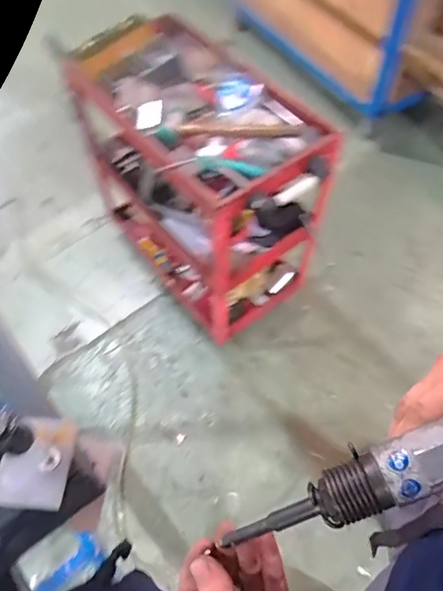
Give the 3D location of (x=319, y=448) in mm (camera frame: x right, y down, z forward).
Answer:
(287, 448, 1360)

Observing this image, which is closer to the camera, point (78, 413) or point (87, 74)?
point (87, 74)

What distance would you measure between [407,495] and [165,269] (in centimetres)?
141.8

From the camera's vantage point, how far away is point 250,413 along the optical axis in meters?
1.430

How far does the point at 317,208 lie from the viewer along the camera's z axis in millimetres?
1233

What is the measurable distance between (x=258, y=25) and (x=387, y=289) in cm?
164.5

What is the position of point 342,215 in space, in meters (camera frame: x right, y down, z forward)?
(0.478, -0.316, 1.835)

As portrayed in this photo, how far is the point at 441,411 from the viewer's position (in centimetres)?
29.9

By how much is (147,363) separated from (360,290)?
0.789m

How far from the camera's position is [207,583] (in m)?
0.303

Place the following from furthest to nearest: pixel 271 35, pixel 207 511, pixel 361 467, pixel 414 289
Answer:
pixel 271 35, pixel 414 289, pixel 207 511, pixel 361 467

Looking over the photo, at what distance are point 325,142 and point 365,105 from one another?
117.0cm

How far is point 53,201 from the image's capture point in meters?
1.859

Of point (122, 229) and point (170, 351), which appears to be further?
point (122, 229)

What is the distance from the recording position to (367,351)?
5.037 feet

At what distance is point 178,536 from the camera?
125.2cm

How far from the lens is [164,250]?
1.605 metres

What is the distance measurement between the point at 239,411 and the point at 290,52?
1779 mm

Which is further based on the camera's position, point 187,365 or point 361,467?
point 187,365

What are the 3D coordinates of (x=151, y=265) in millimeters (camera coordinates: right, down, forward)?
(-263, -112, 1738)

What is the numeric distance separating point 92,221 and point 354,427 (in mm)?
1203

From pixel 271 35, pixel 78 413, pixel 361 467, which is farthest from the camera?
pixel 271 35

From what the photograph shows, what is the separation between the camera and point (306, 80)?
225.9 cm
